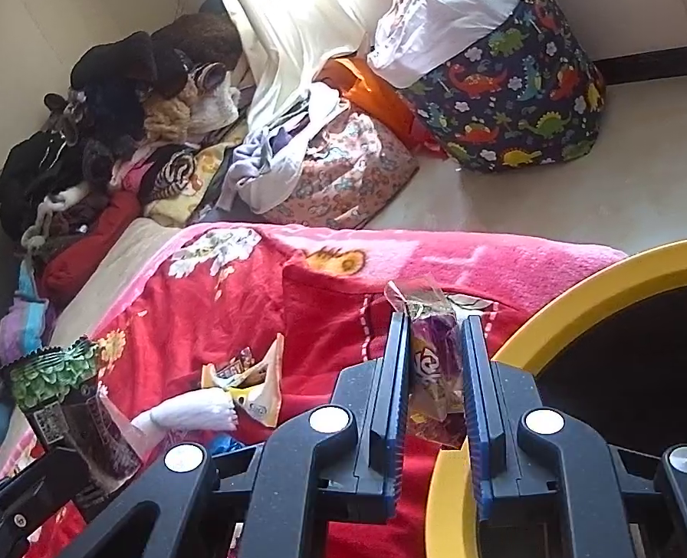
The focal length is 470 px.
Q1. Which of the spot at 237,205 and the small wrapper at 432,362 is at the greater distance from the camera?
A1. The spot at 237,205 is farther.

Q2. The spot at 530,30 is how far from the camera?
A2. Close to 37.2 inches.

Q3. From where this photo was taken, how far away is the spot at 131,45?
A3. Maybe 62.0 inches.

